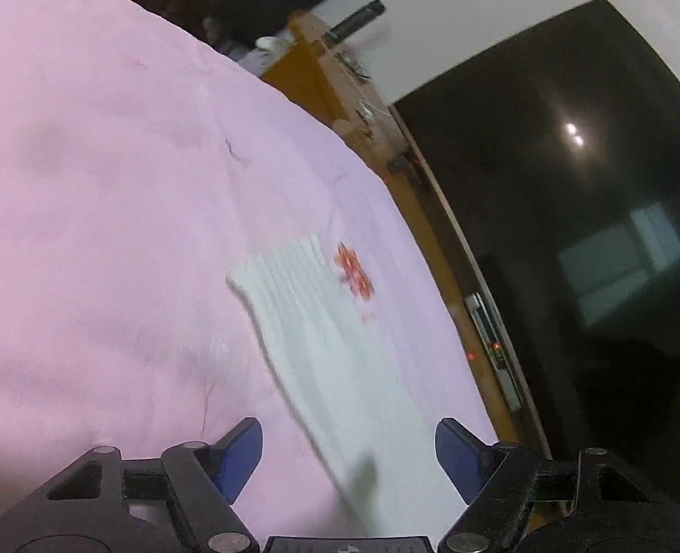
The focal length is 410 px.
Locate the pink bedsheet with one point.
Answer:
[66,213]

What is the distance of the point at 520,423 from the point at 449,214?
49.7cm

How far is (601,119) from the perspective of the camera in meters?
0.746

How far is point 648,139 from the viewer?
68.7 cm

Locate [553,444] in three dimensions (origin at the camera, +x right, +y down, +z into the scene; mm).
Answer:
(464, 351, 744)

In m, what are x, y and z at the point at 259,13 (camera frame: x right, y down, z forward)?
(-0.336, -1.109, 1.428)

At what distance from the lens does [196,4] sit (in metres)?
1.340

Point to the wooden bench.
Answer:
[435, 256]

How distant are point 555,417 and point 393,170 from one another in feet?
2.123

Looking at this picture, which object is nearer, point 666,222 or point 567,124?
point 666,222

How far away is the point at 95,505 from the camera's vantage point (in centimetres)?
5.9

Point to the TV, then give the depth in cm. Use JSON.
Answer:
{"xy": [621, 235], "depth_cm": 71.8}

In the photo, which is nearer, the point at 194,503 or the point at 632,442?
the point at 194,503

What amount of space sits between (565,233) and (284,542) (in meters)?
0.883

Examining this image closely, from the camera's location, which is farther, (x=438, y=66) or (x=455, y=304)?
(x=438, y=66)

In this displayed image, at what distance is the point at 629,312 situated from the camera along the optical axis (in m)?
0.695

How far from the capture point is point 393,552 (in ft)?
0.180

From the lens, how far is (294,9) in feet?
4.740

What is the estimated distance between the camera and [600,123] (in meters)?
0.746

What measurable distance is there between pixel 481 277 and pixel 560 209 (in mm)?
236
